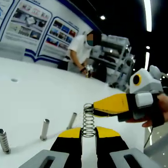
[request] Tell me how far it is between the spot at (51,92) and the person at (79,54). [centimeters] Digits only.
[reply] 123.8
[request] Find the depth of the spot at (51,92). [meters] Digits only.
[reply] 0.457
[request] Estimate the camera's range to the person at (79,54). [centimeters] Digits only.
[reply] 156.9
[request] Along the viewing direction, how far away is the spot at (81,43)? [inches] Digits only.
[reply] 58.8
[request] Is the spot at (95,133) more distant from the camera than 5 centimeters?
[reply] yes
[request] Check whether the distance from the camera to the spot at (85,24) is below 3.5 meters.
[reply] yes
